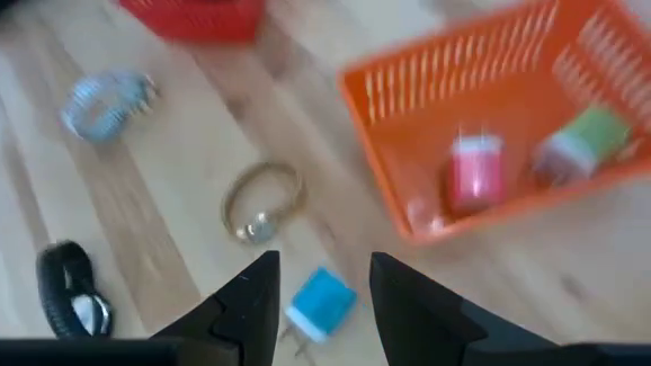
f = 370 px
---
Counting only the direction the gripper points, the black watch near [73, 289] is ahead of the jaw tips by 12 centimetres.
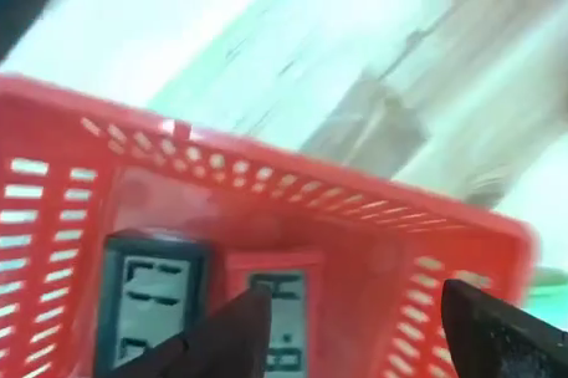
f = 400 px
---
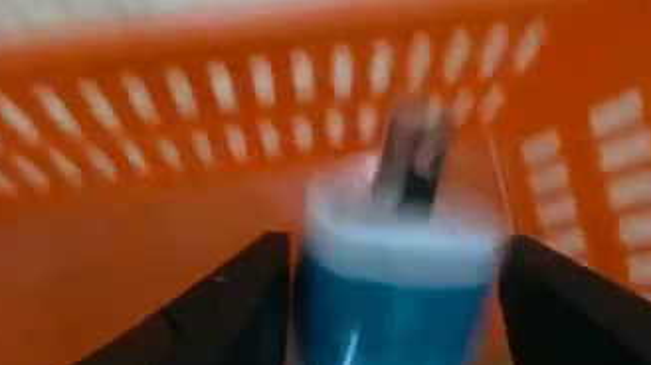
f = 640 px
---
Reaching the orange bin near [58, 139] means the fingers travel 6 centimetres left, 2 centimetres up and 1 centimetre forward.
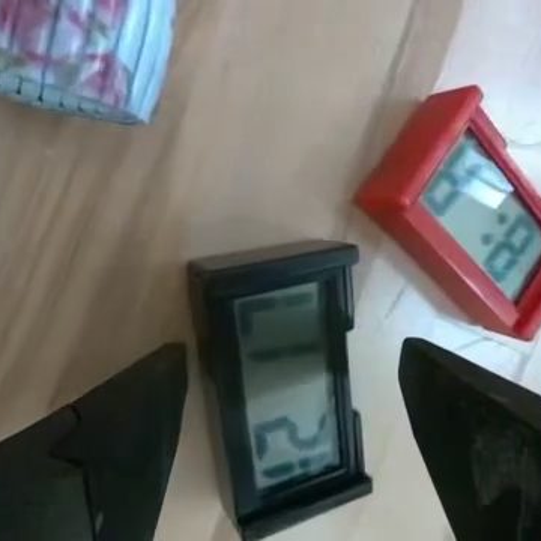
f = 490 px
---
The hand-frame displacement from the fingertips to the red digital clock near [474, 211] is 5 centimetres right, 3 centimetres up and 3 centimetres forward.
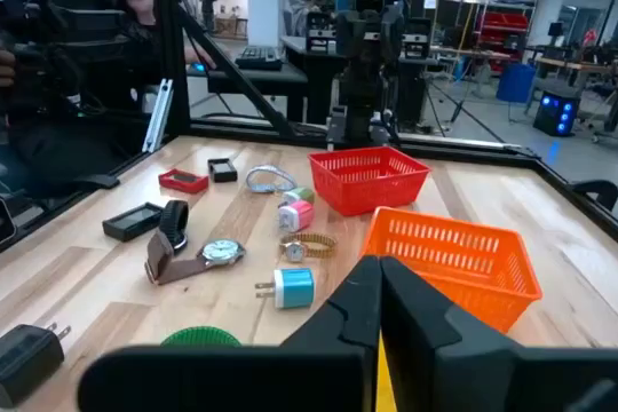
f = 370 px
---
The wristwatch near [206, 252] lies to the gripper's left.
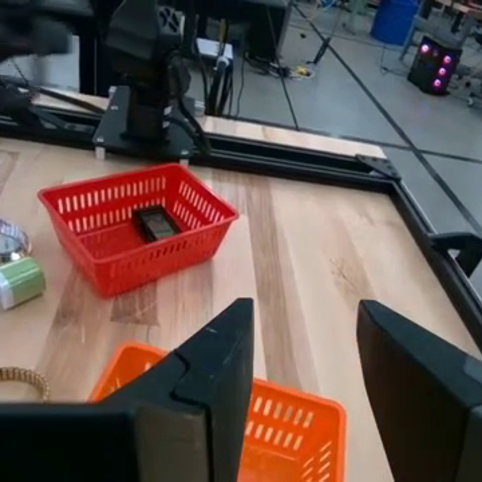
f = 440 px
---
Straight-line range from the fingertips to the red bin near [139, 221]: 39 centimetres.
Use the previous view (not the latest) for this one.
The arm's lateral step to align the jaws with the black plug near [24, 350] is 22 centimetres left.
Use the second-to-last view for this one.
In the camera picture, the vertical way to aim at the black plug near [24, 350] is down.
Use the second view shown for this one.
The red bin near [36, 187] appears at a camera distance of 11 centimetres.
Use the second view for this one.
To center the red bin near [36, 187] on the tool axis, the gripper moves 9 centimetres left and 3 centimetres up.
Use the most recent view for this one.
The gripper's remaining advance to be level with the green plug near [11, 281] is 21 centimetres.
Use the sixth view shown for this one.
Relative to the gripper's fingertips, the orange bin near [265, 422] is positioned 1 centimetre left, 16 centimetres down and 14 centimetres forward.
